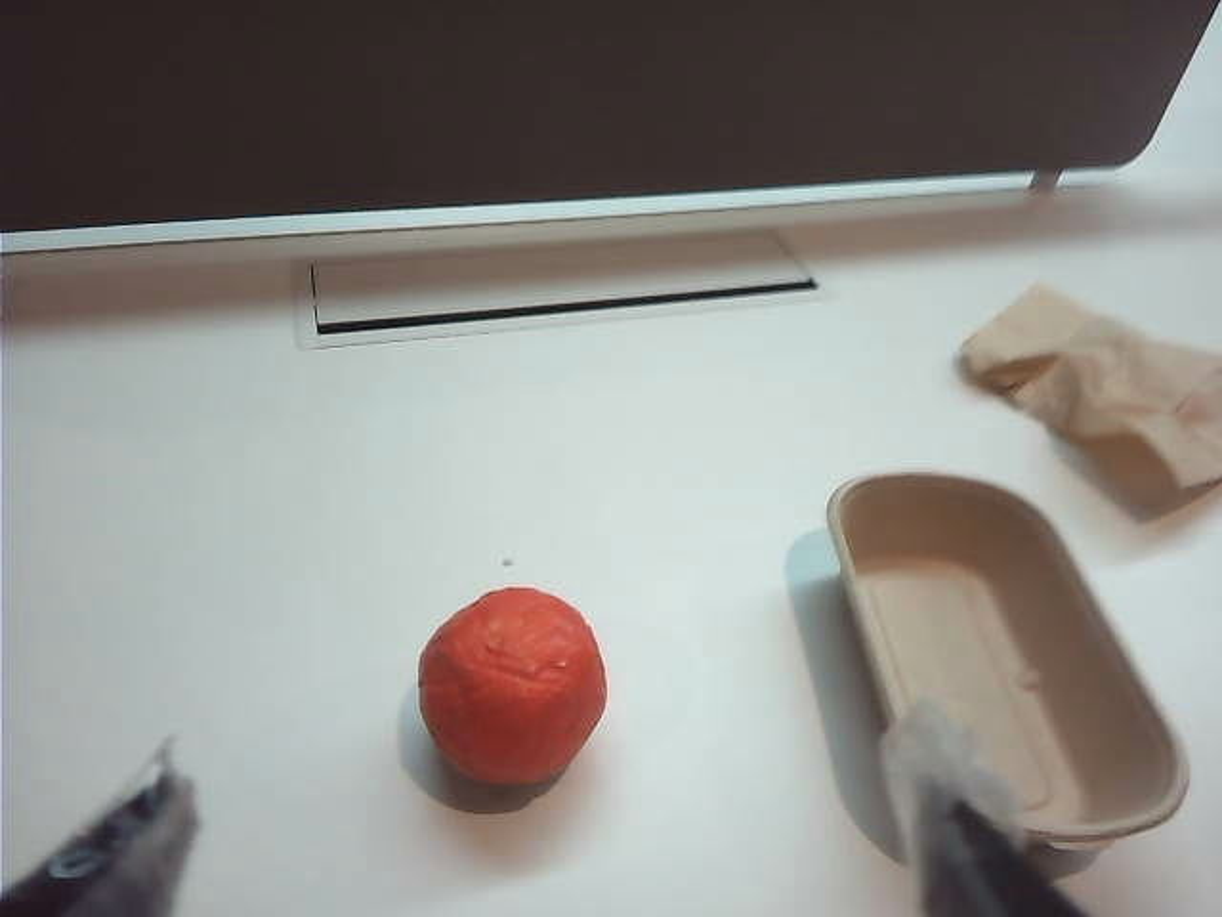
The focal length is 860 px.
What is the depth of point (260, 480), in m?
0.470
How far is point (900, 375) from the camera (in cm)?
59.4
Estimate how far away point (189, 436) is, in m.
0.491
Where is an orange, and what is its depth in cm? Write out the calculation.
Position in the image: (510, 669)
Edge pixels: (511, 587), (511, 782)
Size in pixels = 782 - 587 = 195 px
Physical size ≈ 7.2 cm
Distance from the camera = focal length * physical size / size in pixels = 860 * 7.2 / 195 = 31.8 cm
